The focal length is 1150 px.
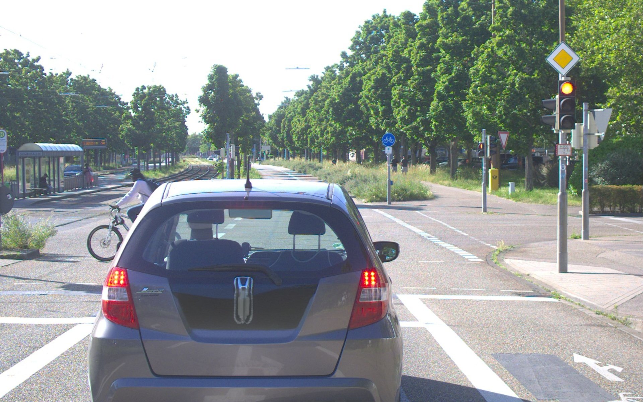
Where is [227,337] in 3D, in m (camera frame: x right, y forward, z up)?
(-0.46, 5.70, -0.69)

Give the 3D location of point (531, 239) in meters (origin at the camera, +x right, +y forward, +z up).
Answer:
(5.28, 28.57, -1.05)

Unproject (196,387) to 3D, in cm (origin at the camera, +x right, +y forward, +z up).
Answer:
(-62, 580, -96)

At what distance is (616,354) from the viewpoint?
10525mm

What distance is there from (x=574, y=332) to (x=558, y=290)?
4726mm

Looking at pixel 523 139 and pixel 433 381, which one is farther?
pixel 523 139

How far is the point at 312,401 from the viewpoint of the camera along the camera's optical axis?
5.70m

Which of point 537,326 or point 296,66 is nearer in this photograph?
point 537,326

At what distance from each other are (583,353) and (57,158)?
194ft

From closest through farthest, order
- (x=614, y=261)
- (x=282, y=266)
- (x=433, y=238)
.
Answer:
(x=282, y=266) → (x=614, y=261) → (x=433, y=238)

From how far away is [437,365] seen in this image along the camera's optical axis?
9633 mm

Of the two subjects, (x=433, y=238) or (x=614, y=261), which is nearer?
(x=614, y=261)

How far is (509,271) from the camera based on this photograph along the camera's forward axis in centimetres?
1996

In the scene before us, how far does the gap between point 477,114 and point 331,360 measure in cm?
4972

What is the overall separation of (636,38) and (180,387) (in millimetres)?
51352

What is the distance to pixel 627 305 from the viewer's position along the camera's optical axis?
14.5 meters

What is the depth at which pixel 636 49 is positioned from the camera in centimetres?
5571

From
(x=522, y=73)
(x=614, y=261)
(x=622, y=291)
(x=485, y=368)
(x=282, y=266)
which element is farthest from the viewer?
(x=522, y=73)

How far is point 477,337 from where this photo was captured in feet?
37.3

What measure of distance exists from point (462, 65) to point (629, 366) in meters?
58.1

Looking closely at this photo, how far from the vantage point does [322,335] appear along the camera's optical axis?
5.71 metres

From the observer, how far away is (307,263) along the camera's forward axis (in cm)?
722

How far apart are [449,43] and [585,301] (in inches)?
2017
